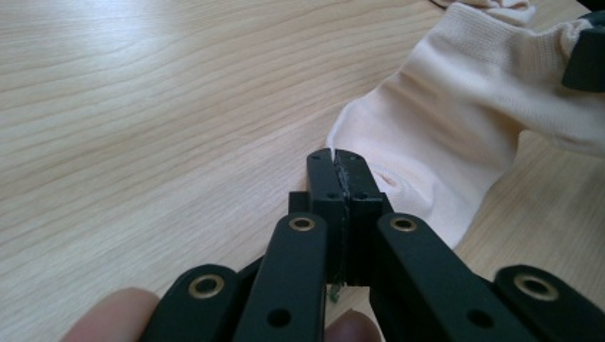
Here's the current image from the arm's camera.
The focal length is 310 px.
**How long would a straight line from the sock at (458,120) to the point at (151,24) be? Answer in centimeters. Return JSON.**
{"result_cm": 15.8}

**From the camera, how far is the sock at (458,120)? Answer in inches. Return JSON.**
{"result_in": 5.5}

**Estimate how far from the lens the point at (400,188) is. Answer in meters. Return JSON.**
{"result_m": 0.125}

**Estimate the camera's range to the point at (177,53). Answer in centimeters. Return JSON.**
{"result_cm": 15.3}

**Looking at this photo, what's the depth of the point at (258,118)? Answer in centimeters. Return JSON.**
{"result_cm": 14.6}

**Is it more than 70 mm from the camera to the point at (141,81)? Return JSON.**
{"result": true}

